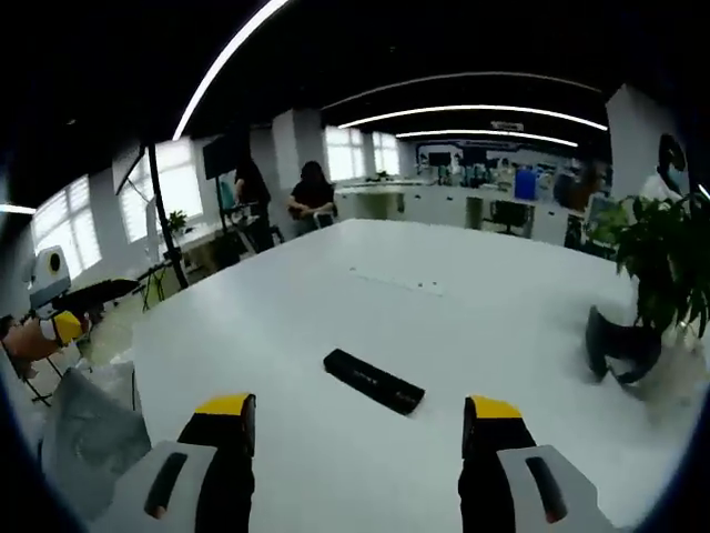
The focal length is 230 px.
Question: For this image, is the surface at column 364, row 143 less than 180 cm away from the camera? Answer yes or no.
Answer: No.

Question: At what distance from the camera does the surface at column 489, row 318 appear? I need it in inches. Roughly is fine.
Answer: It's 15 in away.

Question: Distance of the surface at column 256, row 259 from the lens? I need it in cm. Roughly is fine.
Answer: About 82 cm from the camera.

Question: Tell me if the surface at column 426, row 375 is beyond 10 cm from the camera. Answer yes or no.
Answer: Yes.

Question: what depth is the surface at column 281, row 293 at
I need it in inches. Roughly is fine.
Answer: 22 in from the camera.

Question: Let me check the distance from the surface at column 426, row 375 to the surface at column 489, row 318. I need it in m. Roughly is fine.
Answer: Roughly 0.18 m.

